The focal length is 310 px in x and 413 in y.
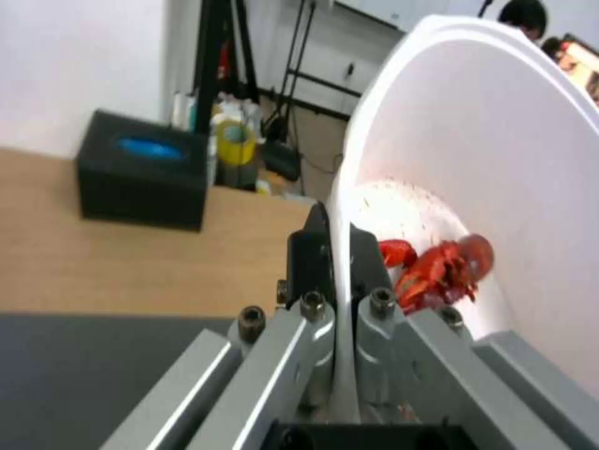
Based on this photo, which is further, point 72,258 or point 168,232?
point 168,232

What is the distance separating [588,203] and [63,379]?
21.69 inches

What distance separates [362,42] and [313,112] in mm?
685

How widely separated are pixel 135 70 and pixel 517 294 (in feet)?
1.981

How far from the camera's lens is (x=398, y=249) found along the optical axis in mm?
209

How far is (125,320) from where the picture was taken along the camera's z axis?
45.8 cm

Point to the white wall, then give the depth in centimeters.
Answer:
(81,56), 50.6 centimeters

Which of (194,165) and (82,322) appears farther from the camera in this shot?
(194,165)

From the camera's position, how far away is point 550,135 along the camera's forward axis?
0.654 feet

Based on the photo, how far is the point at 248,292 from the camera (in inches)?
22.22

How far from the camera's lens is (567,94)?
18.9 centimetres

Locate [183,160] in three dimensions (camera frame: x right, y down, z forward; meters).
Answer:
(-0.213, -0.095, 0.568)

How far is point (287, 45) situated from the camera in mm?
2800

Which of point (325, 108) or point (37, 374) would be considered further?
point (325, 108)

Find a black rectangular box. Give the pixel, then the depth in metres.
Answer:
[143,169], 0.519 metres

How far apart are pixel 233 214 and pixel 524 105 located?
1.826ft

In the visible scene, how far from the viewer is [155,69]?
54.5cm

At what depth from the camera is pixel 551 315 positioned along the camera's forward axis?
0.695 ft

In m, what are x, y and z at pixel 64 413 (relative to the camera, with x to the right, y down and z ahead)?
(-0.286, 0.170, 0.371)
